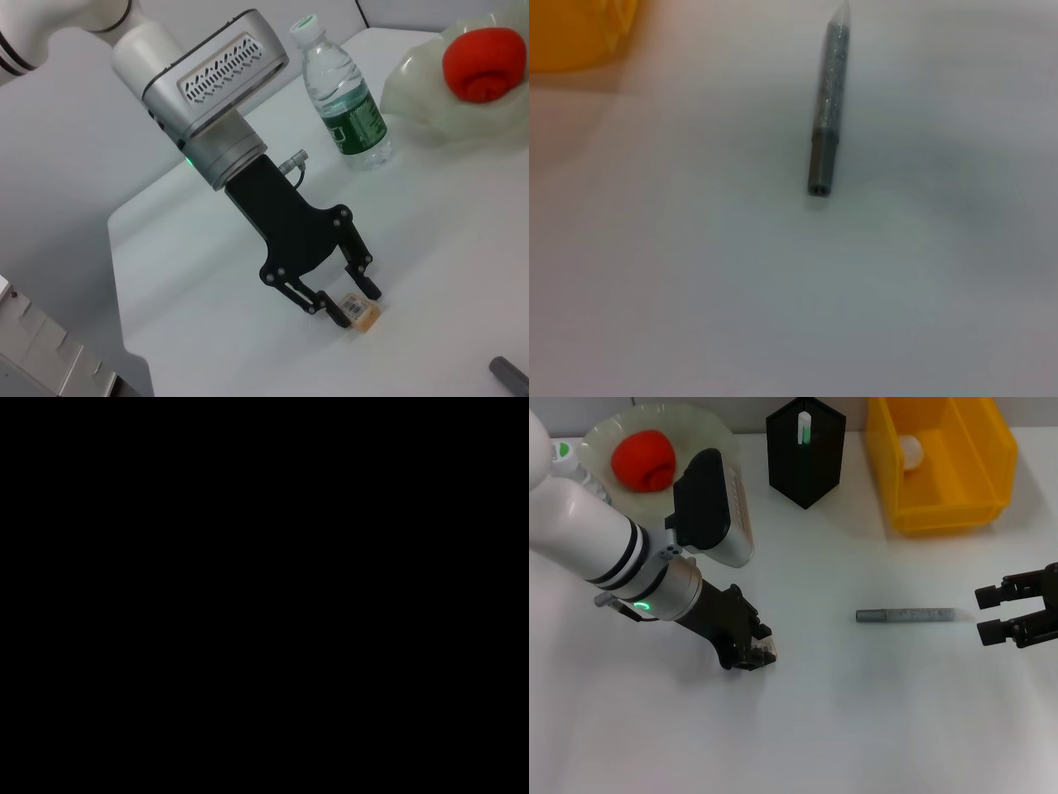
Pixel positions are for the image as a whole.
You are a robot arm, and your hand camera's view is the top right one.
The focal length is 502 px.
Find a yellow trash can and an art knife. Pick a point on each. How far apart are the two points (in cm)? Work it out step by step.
Yellow trash can: pixel (570, 34), depth ≈ 25.4 cm
Art knife: pixel (826, 124), depth ≈ 26.4 cm
Difference in the image plane ≈ 13.5 cm
Depth difference = 26.4 - 25.4 = 1.0 cm
Straight-line distance = sqrt(difference in the image plane^2 + depth difference^2) = sqrt(13.5^2 + 1.0^2) = 13.5 cm
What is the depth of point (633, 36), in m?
0.305
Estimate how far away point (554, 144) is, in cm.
26.4
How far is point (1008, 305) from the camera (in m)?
0.221
